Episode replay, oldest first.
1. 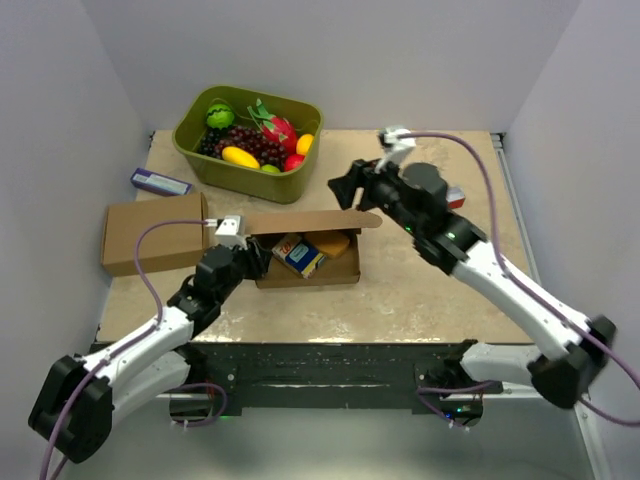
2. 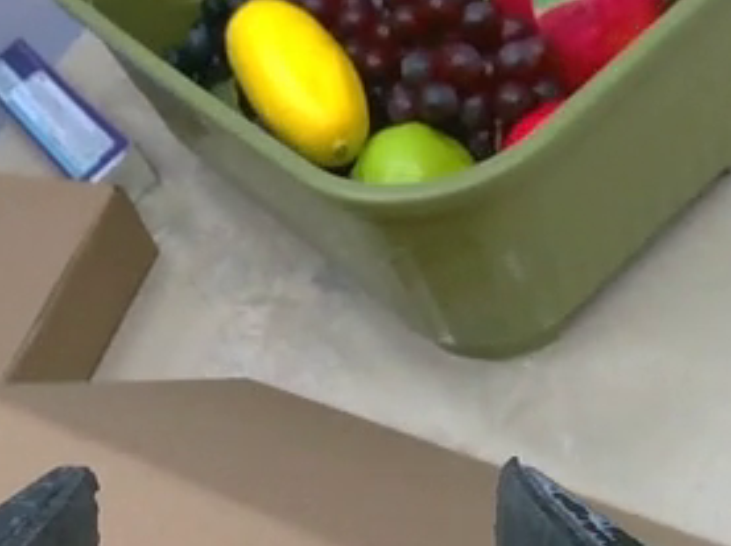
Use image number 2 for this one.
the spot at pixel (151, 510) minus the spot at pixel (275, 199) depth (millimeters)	-268
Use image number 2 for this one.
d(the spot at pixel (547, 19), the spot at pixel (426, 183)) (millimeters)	179
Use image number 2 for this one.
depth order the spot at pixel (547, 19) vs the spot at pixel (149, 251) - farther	spot at pixel (149, 251)
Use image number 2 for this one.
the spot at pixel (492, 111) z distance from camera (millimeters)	535
